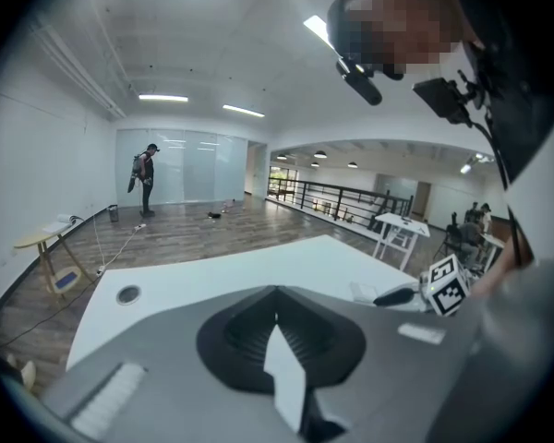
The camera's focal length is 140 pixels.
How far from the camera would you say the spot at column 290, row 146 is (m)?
4.18 meters.
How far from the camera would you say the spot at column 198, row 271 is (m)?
0.34 meters.
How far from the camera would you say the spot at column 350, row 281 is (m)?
0.37 meters.
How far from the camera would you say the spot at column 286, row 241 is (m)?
2.23 meters.
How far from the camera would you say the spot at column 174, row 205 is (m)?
3.47 meters.
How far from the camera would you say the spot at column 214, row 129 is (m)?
3.66 meters.
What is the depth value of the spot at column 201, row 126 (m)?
3.42 meters.
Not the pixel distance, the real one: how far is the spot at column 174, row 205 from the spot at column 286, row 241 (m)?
3.41 meters.
